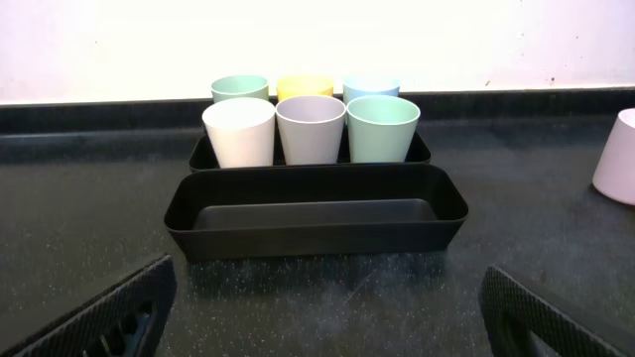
Is the white cup located at (x=245, y=113) too wide for the jaws at an opening of 130 mm? -> no
Is the grey cup located at (x=310, y=114) too wide for the jaws at an opening of 160 mm? -> no
Down or up: in the picture, where is the grey cup located at (x=310, y=114) compared with the black tray located at (x=331, y=208)? -> up
